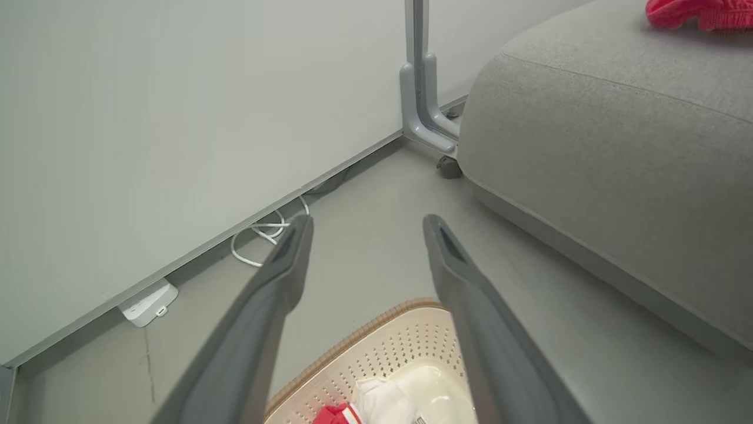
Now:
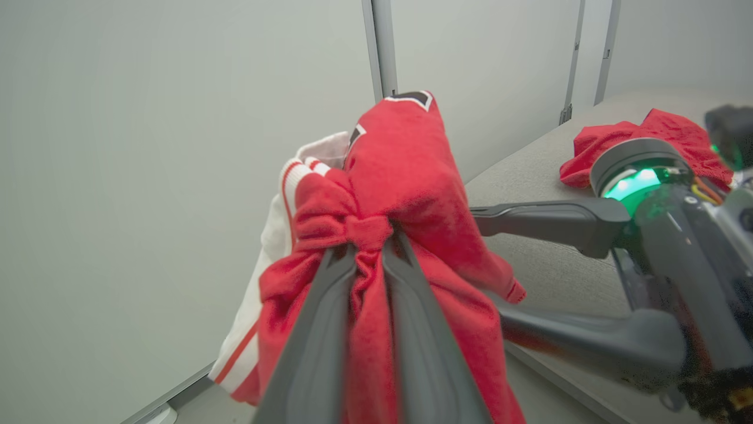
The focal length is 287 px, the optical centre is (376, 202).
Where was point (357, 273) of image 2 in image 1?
moved
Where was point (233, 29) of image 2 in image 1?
out of view
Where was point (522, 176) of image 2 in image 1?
[590, 20]
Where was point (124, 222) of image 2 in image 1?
[81, 63]
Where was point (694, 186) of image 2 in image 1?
out of view
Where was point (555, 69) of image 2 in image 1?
out of view
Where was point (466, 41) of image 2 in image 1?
out of view
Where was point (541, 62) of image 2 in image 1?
out of view
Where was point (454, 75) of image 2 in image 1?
out of view
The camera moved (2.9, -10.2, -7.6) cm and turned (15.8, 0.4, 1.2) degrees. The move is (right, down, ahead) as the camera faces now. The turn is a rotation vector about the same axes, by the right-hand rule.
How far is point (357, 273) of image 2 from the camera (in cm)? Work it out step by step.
Same point in image 1: it moved, so can't triangulate
Depth ≈ 7.6 cm
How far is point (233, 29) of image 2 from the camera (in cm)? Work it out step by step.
Same point in image 1: out of view, so can't triangulate
Depth ≈ 45.9 cm
